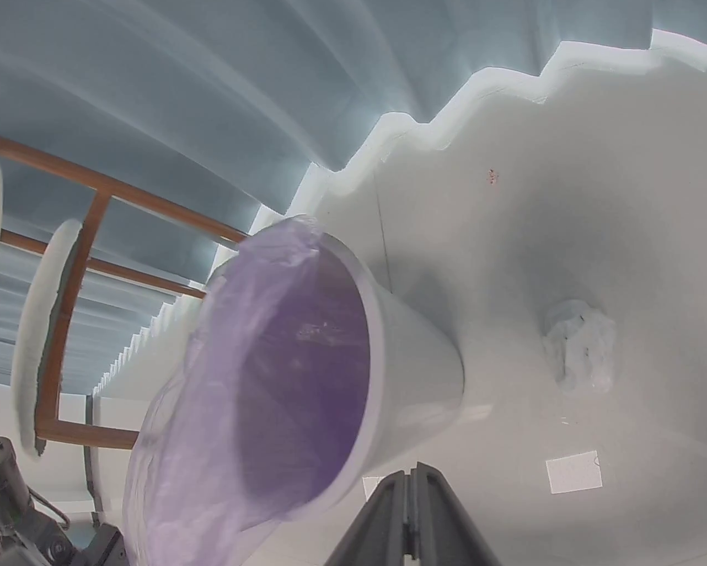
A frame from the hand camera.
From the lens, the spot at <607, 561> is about 14.4 cm away.
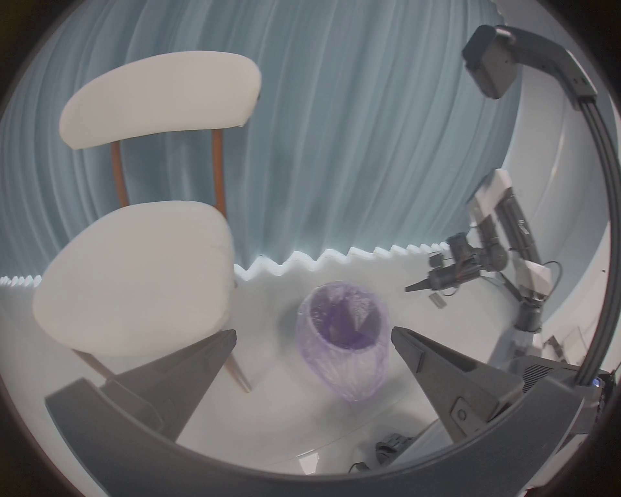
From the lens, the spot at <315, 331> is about 41.6 cm away.
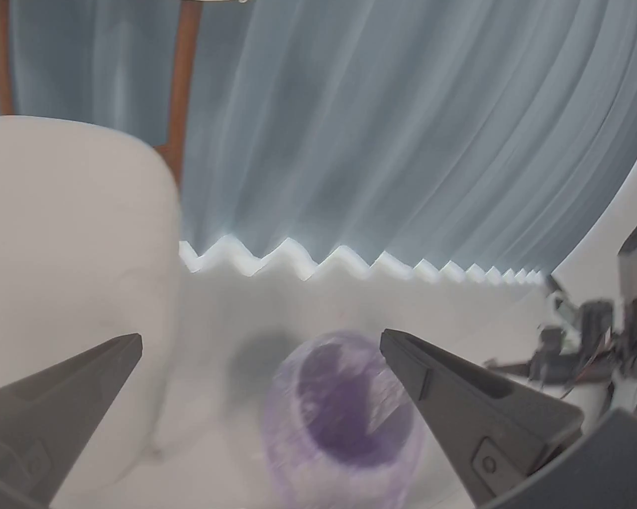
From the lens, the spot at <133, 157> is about 24.5 cm away.
